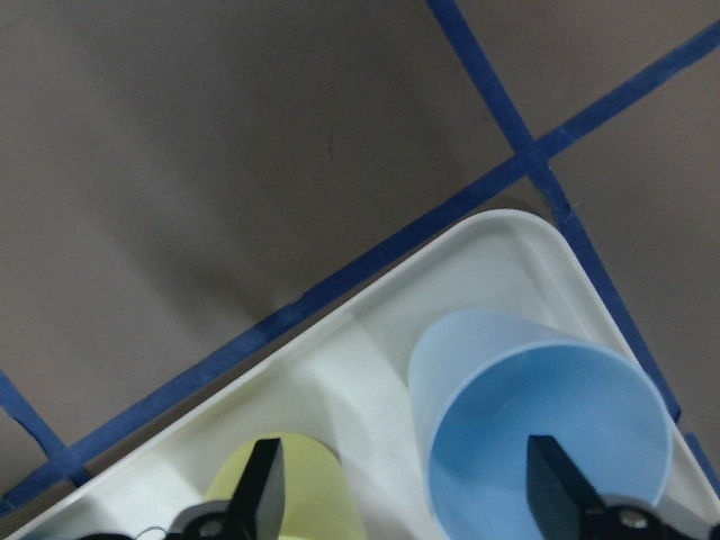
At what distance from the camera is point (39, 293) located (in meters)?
0.21

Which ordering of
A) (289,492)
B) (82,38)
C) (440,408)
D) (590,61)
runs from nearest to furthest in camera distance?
(440,408) < (289,492) < (82,38) < (590,61)

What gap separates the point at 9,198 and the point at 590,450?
0.24 m

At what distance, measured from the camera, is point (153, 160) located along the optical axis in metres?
0.21

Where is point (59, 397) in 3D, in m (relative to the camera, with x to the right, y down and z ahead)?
(-0.128, 0.053, 0.219)

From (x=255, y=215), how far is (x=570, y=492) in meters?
0.15

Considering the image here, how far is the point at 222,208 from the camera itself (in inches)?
8.42

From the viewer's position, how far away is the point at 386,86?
21.3cm

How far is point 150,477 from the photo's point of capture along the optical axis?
0.741ft

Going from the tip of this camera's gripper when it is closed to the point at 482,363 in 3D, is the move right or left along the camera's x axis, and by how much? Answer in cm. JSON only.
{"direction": "right", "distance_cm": 2.2}

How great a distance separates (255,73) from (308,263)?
0.08 m

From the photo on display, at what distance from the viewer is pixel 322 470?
201mm

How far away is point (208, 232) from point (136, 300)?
0.136 ft

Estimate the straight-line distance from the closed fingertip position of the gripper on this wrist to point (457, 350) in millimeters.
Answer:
42

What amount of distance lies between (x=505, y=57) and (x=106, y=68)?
0.522 ft

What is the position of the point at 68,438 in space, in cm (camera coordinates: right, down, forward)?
(-12.6, 7.1, 22.2)

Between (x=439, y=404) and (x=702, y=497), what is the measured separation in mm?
190

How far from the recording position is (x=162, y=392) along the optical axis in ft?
0.73

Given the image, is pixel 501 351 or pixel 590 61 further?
pixel 590 61

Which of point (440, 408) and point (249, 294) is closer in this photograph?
point (440, 408)

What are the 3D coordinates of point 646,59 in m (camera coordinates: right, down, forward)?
(0.121, -0.091, 0.223)

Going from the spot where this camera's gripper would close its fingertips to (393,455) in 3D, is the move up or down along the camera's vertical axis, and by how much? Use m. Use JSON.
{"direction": "down", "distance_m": 0.026}

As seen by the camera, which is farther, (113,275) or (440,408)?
(113,275)

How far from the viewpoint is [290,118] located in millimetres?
211

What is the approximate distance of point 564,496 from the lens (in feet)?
0.41

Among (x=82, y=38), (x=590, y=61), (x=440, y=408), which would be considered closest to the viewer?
(x=440, y=408)

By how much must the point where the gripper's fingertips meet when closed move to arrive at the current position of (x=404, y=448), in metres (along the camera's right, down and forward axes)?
(0.006, 0.023, 0.078)
